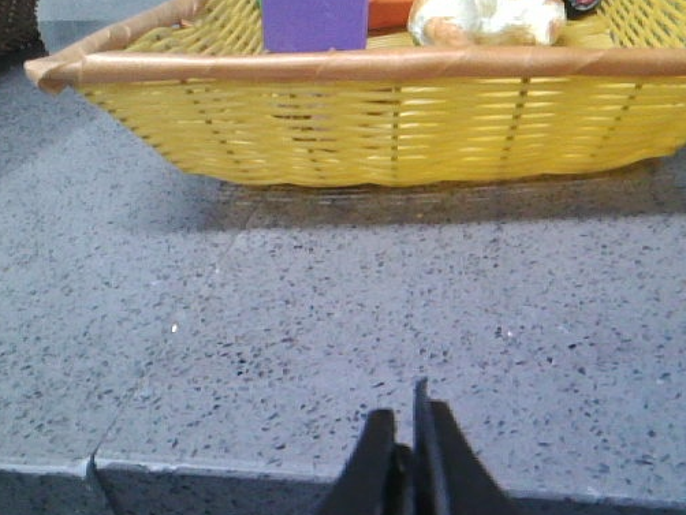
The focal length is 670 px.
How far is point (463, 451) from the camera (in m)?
0.095
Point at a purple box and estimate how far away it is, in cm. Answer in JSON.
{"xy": [314, 2], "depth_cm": 37.8}
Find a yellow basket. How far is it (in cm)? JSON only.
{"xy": [317, 105], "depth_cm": 24.6}
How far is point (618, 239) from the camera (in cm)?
26.1
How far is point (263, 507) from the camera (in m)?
0.187
